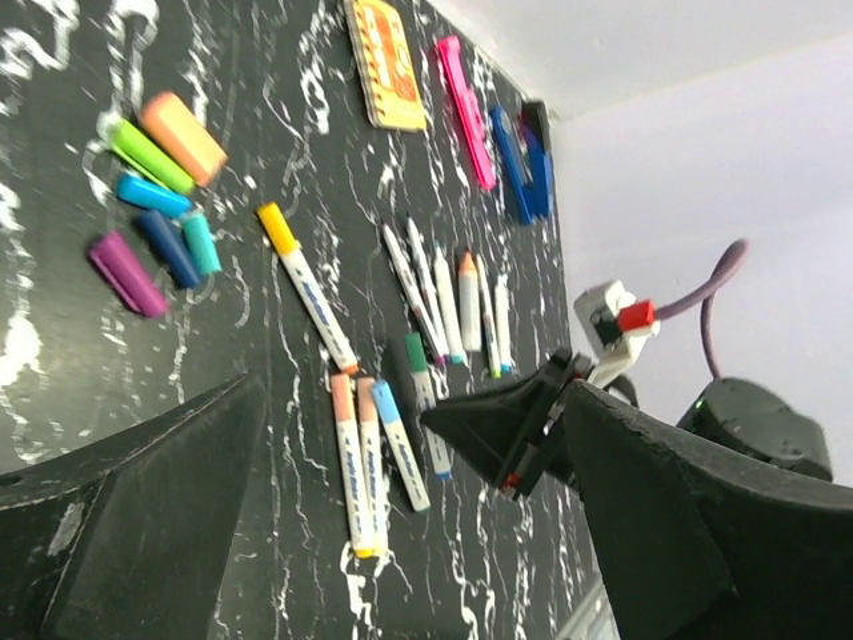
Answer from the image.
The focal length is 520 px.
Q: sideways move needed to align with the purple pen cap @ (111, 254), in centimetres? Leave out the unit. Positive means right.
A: -13.3
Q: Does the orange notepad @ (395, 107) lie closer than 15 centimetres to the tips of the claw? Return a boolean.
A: False
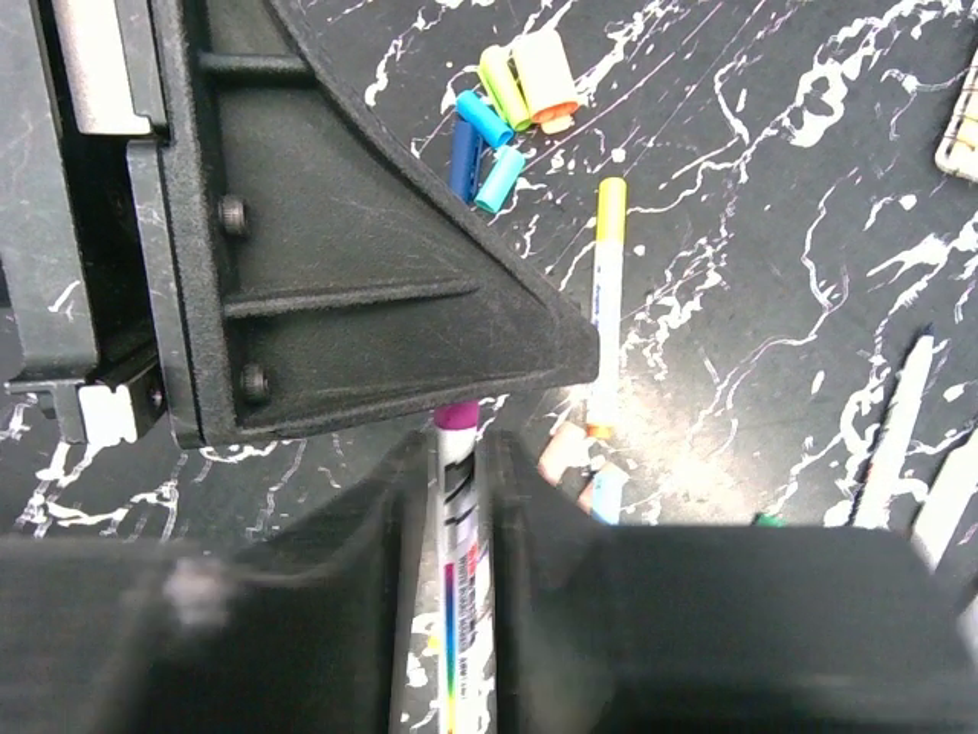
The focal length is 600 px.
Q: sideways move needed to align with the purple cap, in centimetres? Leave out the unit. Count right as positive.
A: +0.1
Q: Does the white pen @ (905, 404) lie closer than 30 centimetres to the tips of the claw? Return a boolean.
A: True
